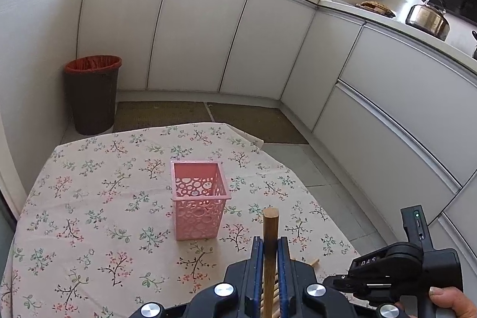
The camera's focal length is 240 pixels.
What length does the pink basket have?
1. 237 millimetres
2. 118 millimetres
2.
